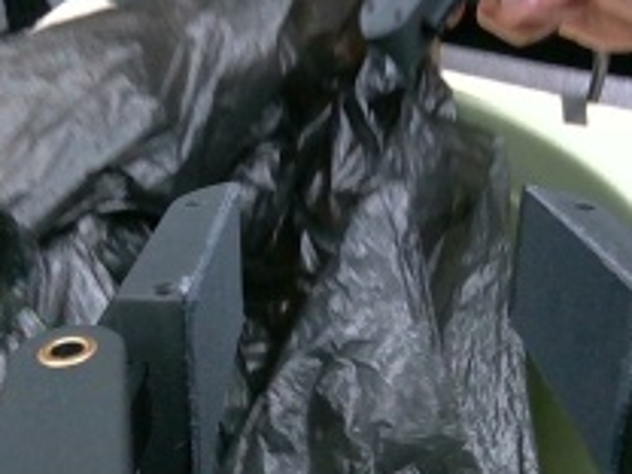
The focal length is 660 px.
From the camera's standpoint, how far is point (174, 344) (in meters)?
0.073

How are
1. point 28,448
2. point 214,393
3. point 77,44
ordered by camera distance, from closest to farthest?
1. point 28,448
2. point 214,393
3. point 77,44

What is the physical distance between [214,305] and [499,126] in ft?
0.602

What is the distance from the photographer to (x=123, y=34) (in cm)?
17.8

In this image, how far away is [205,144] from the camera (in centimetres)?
17.5

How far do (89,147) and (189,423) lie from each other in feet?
0.331

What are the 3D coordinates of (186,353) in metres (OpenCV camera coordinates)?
(-0.014, 0.013, 0.073)

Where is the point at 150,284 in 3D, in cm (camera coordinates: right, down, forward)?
(-1.9, 0.5, 7.5)

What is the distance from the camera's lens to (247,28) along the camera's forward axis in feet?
0.631

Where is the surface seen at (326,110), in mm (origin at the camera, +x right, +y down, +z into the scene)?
(3, -40, 206)

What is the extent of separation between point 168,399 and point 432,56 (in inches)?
7.34

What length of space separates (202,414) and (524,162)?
0.623ft

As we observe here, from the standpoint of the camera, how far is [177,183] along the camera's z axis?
0.167 meters

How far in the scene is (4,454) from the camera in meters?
0.054

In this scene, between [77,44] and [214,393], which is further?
[77,44]

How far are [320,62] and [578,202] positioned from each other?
0.408 feet

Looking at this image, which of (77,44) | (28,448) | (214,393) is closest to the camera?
(28,448)

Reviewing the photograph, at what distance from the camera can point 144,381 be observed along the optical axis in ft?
0.234

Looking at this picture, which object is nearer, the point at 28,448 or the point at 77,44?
the point at 28,448

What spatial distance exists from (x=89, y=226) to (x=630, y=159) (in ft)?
1.584

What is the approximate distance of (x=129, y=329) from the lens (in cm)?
7.2

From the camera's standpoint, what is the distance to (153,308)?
72 mm

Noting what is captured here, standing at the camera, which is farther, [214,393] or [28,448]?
[214,393]
